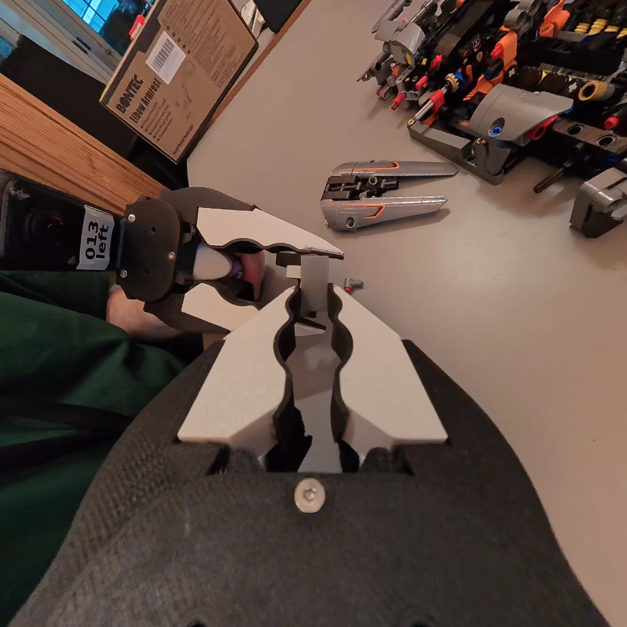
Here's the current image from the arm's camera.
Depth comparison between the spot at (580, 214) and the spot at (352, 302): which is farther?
The spot at (580, 214)
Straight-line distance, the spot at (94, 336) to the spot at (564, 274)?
38.8 centimeters
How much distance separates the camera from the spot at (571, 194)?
15.4 centimeters
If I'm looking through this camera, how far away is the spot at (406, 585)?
4.0 centimeters
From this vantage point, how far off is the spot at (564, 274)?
14.4 centimeters
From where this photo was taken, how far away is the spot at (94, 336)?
27.2 centimeters
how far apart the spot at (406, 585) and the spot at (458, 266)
17.7 centimeters
